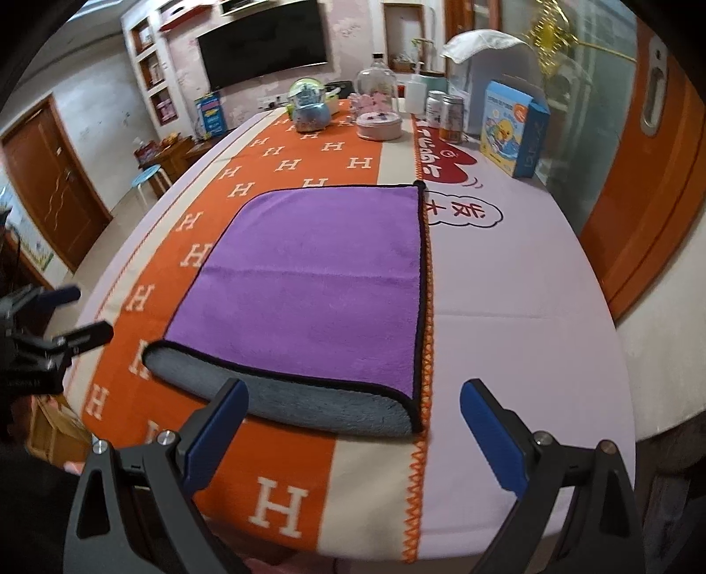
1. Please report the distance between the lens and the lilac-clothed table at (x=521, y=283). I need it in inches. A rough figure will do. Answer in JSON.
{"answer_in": 11}
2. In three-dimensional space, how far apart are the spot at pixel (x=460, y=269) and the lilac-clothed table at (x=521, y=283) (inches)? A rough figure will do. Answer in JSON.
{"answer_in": 3}
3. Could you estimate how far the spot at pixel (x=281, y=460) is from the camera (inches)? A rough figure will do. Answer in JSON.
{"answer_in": 8}
